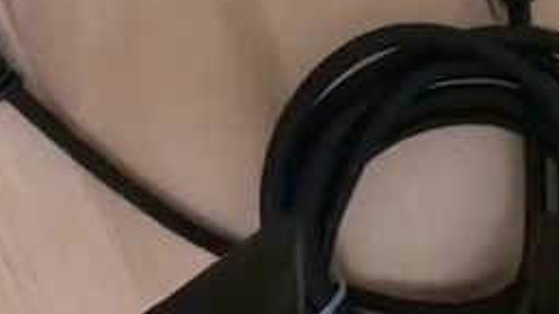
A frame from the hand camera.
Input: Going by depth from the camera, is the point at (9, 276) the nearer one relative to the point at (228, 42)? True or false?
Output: false
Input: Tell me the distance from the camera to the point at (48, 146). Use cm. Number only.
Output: 16.0
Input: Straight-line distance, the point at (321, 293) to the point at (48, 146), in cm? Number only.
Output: 6.7
